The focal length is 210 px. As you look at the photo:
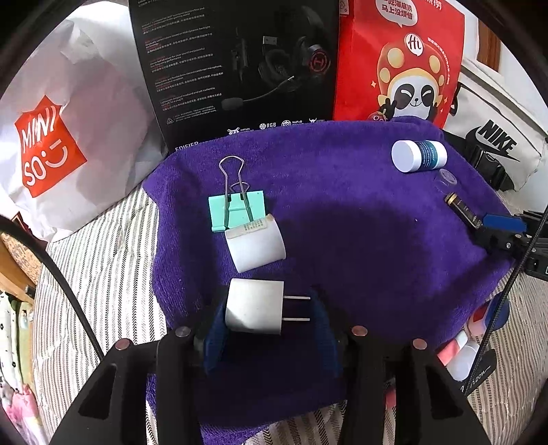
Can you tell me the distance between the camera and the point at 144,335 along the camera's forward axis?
0.384 feet

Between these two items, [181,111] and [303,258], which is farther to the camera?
[181,111]

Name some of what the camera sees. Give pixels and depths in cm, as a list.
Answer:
- purple towel (343, 192): 17.4 cm
- white tape roll (257, 245): 11.9 cm
- white plug adapter (255, 306): 9.9 cm
- mint binder clip (236, 209): 14.9 cm

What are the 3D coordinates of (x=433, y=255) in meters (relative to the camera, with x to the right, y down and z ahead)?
(0.132, 0.015, 0.133)

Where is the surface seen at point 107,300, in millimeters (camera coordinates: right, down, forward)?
(-137, 52, 132)

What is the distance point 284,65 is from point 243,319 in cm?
23.0

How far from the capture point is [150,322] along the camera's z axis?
0.123m

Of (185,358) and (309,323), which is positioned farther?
(309,323)

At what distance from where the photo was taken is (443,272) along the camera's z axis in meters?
0.124

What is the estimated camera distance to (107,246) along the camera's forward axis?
0.162 metres

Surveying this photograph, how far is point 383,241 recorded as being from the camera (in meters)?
0.144

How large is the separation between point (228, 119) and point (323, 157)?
112 mm

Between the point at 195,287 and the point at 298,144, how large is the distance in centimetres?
15.9

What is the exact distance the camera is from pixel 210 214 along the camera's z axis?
0.159 metres

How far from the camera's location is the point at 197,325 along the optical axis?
80 mm

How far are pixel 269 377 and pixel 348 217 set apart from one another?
0.415ft

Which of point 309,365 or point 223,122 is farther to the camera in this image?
point 223,122

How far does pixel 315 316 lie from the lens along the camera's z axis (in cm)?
9.8
